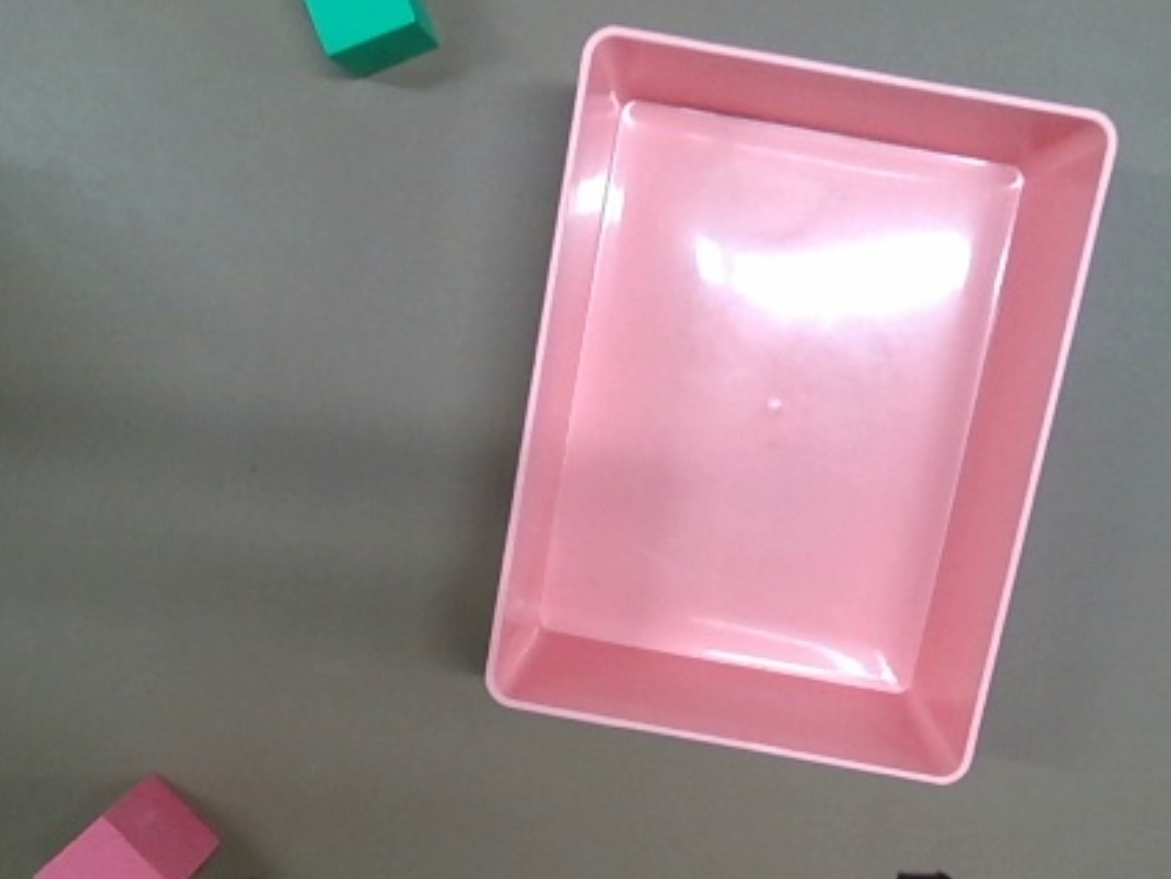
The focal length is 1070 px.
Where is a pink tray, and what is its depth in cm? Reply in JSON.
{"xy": [1017, 501], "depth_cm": 50.8}
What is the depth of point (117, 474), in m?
0.619
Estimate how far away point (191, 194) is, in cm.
59.0
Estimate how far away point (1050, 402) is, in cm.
49.3
